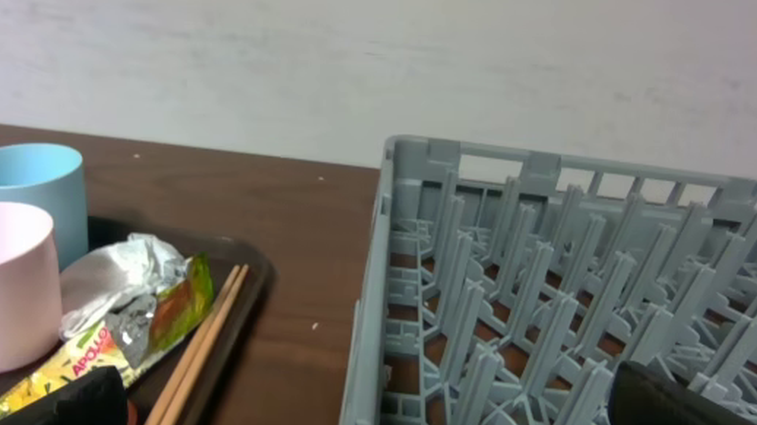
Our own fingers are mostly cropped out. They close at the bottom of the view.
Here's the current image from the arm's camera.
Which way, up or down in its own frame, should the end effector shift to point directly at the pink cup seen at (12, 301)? down
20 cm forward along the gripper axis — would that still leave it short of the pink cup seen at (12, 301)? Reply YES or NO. NO
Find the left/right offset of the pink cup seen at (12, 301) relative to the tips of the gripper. left: 7.5 in
